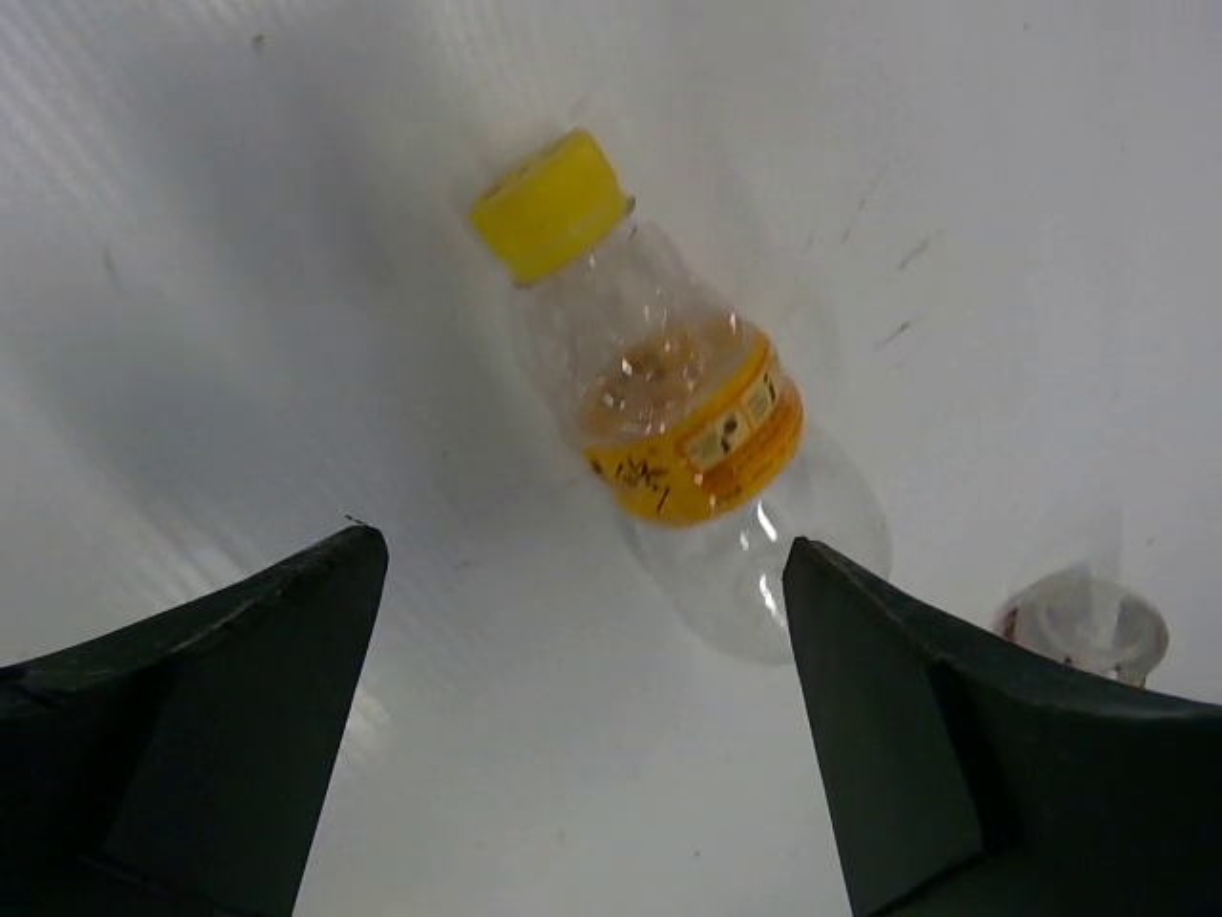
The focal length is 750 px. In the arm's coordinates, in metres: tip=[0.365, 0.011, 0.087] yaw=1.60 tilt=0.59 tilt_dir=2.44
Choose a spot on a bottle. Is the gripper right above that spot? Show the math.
Bottle: at (669, 390)
Spot straight below the gripper: (485, 422)
Error right in the picture ≈ 0.033 m
Error up in the picture ≈ 0.020 m
Picture right, in the arm's axes = (cos(yaw), sin(yaw)) = (cos(1.60), sin(1.60)) = (-0.029, 1.000)
Picture up, in the arm's axes = (-sin(yaw), cos(yaw)) = (-1.000, -0.029)
Move = error right * picture right + error up * picture up = 0.033 * (-0.029, 1.000) + 0.020 * (-1.000, -0.029) = (-0.021, 0.032) m
New position = tip + move = (0.365, 0.011) + (-0.021, 0.032) = (0.344, 0.043) m
Distance to move = sqrt((-0.021)^2 + 0.032^2) = 0.038 m
Lined up (within 0.02 m)? 0.038 >= 0.02, so no
